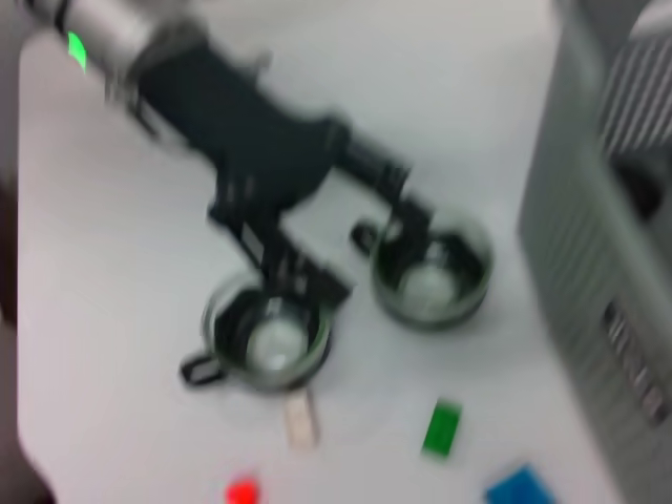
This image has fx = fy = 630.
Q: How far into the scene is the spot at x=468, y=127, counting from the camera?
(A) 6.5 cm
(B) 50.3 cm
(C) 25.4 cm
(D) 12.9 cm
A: B
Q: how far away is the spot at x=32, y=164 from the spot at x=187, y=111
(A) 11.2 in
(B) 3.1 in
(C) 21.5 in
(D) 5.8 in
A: A
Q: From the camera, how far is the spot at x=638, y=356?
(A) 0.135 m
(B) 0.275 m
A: B
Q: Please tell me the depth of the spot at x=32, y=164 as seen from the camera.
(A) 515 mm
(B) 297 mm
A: A
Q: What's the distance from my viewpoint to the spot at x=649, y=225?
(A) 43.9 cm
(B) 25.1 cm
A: A
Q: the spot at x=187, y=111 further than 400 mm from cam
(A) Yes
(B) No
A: B
